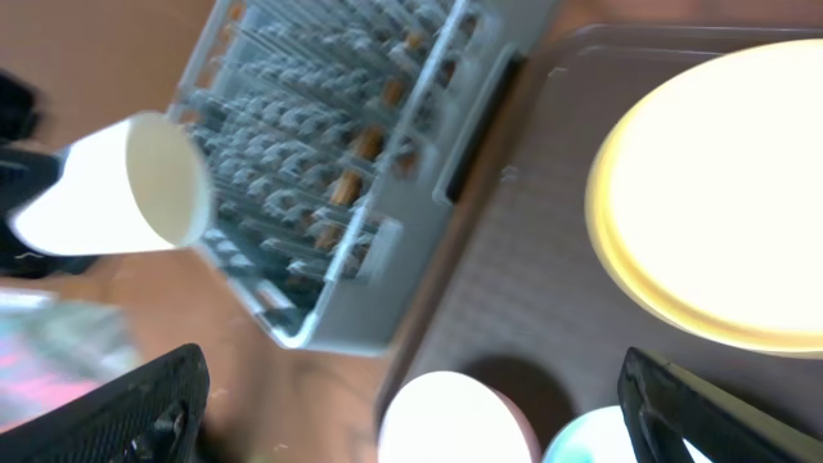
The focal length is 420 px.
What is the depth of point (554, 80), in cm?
36.2
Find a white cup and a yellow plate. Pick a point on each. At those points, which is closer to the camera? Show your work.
White cup: pixel (126, 203), depth ≈ 21.8 cm
Yellow plate: pixel (704, 194), depth ≈ 27.3 cm
Comparison: 21.8 < 27.3
Closer to the camera: white cup
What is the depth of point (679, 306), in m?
0.262
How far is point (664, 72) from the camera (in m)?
0.308
